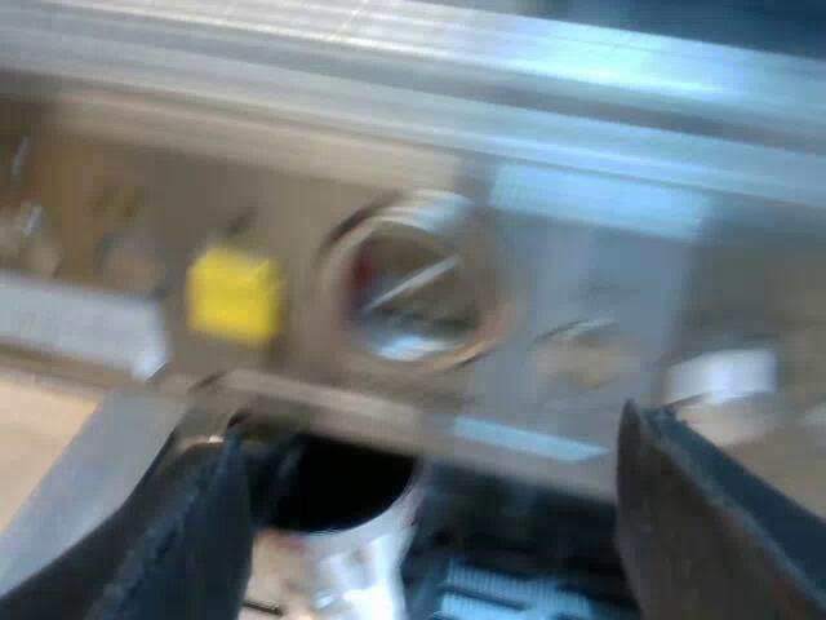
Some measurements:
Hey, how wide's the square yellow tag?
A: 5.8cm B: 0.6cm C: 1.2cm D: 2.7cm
D

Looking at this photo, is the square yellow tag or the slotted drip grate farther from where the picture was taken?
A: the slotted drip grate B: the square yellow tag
A

